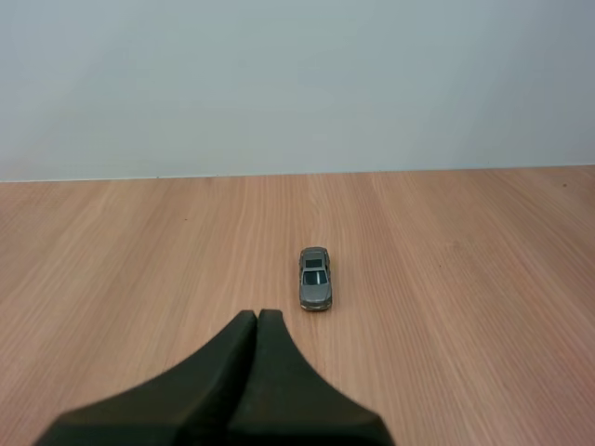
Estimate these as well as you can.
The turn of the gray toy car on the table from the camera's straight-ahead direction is 2 deg.
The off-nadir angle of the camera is 55 deg.
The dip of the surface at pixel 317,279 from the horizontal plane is 22 deg.
